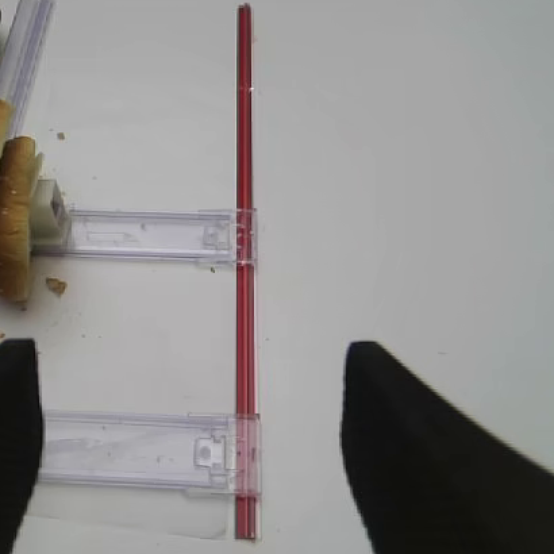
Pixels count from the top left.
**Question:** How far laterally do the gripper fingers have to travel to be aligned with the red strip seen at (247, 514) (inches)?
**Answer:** Approximately 1in right.

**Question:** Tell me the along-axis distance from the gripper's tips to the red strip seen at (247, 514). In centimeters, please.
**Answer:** About 14cm along the axis.

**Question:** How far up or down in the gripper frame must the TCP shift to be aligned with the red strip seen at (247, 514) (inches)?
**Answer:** Shift 7in down.

